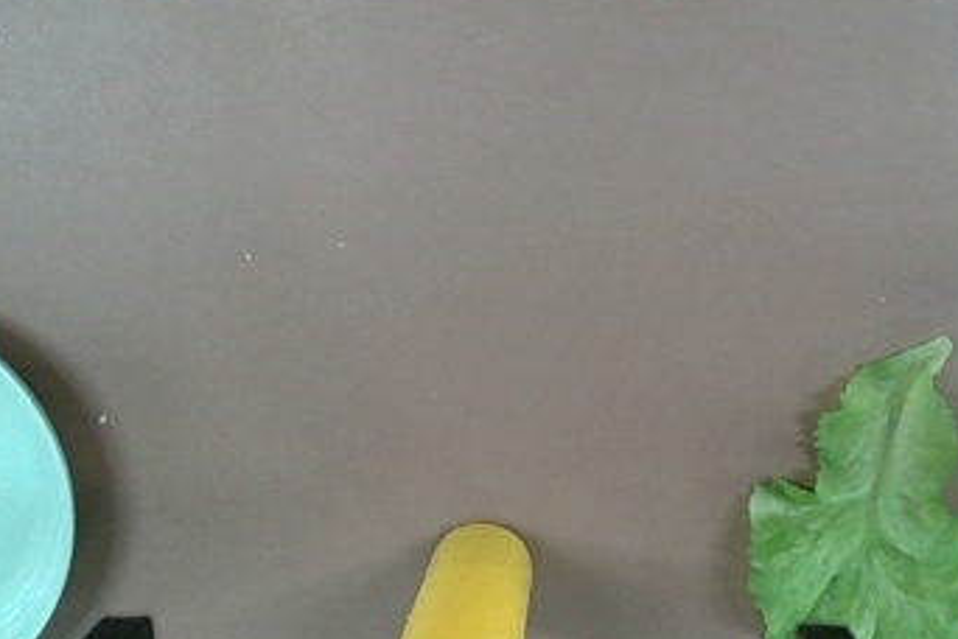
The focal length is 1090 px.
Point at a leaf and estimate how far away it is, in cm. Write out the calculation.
Pixel: (864, 550)
Endpoints: (751, 555), (946, 505)
Span in the image = sqrt((946 - 751)^2 + (555 - 505)^2) = 201 px
Physical span ≈ 8.7 cm
Depth = focal length * physical span / span in the image = 1090 * 8.7 / 201 = 47.2 cm
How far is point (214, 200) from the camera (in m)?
0.489
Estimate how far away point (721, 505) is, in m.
0.500
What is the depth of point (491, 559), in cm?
47.1
